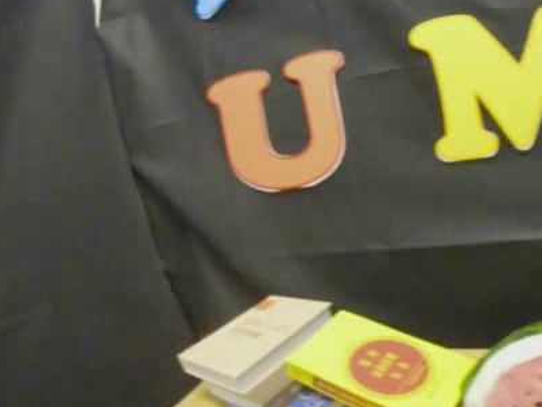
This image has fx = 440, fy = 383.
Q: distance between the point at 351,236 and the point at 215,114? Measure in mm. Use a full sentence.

The actual distance between the point at 351,236 and the point at 215,114 is close to 442 millimetres.

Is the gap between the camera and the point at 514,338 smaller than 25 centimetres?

no

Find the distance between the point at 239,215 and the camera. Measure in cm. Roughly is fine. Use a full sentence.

The camera sees the point at 239,215 at a depth of 100 centimetres.

